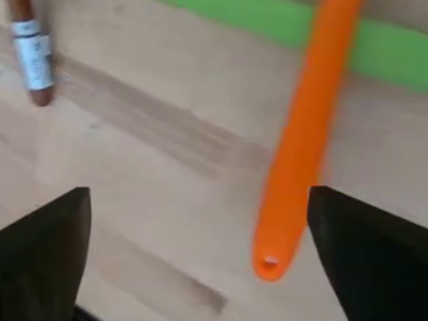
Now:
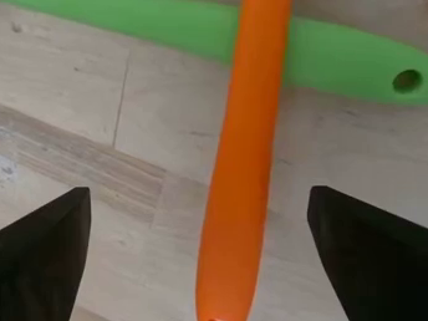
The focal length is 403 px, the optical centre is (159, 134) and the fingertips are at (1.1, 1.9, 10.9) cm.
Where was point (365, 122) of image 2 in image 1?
[412, 107]
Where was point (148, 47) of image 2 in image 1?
[233, 33]
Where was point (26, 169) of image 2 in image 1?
[111, 126]
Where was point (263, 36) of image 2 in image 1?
[335, 32]
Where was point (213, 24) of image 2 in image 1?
[292, 19]
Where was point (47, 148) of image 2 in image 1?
[132, 109]
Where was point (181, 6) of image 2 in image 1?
[268, 2]
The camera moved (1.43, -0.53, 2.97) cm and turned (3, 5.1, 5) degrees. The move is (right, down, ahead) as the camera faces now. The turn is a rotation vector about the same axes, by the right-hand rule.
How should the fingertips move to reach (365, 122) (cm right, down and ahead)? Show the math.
Same point in image 1: (412, 107)
Lens distortion: small, but there's too little parallax to triangulate reliably
Depth ≈ 11.0 cm
Right of the camera = (x − centre x) × depth ÷ focal length = (365 − 159) × 11.0 ÷ 403 = 5.6 cm
Down from the camera = (y − centre y) × depth ÷ focal length = (122 − 134) × 11.0 ÷ 403 = -0.3 cm
Offset = (right, down, depth) − fingertips = (5.6, -0.3, 11.0) − (1.1, 1.9, 10.9) = (4.5, -2.2, 0.1) cm
Between the fingers? no
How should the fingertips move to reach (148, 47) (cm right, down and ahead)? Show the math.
Same point in image 1: (233, 33)
Lens distortion: small
Corrected for the turn = (233, 33) rotated by (-3, -5.1, -5) degrees = (188, 52)
Parallax in x = 188 − 148 = 40 px
Pixels from centre = 188 − 159 = 29 px
Depth = (focal length × move right − pixels from centre × move ahead) ÷ parallax = (403 × 1.43 − 29 × 2.97) ÷ 40 = (576.29 − 86.13) ÷ 40 = 490.16 ÷ 40 = 12.3 cm
Right of the camera = (x − centre x) × depth ÷ focal length = (148 − 159) × 12.3 ÷ 403 = -0.3 cm
Down from the camera = (y − centre y) × depth ÷ focal length = (47 − 134) × 12.3 ÷ 403 = -2.7 cm
Offset = (right, down, depth) − fingertips = (-0.3, -2.7, 12.3) − (1.1, 1.9, 10.9) = (-1.4, -4.6, 1.4) cm
Between the fingers? no
